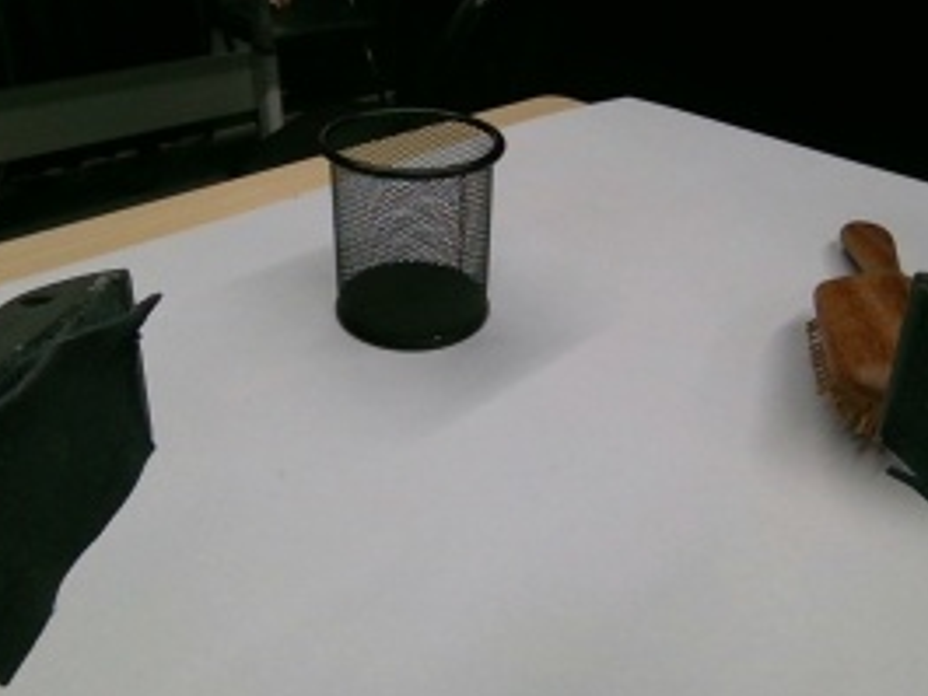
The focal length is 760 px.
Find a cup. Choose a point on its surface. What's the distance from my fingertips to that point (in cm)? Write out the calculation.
Where the fingertips would meet: at (532, 310), depth ≈ 11.2 cm
Cup: at (411, 229), depth ≈ 35.1 cm
Forward = object depth - fingertip depth = 35.1 - 11.2 = 23.9 cm
Right of the fingertips ≈ -3.5 cm
Down from the fingertips ≈ -3.4 cm
Distance = √(forward² + right² + down²) = √(23.9² + (-3.5)² + (-3.4)²) = 24.4 cm
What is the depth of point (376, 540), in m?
0.282
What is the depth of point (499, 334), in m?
0.402
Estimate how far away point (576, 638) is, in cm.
25.0
